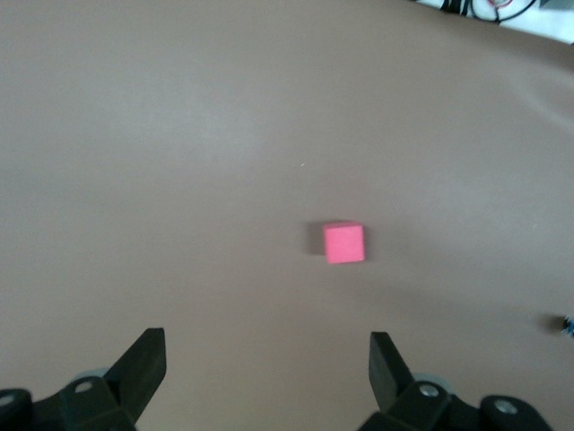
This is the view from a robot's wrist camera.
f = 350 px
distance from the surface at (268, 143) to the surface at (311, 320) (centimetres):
34
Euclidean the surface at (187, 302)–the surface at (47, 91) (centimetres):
46
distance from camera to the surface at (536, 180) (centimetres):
62
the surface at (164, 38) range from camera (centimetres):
61
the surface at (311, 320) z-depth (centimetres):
66
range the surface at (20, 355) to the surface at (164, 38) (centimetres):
67
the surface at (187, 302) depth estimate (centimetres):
66
